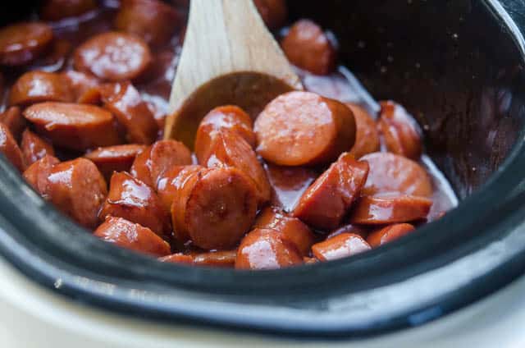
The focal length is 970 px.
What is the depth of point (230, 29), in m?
0.38
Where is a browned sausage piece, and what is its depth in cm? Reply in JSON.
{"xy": [303, 130], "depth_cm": 34.9}
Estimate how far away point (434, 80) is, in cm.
37.6
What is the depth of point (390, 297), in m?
0.25
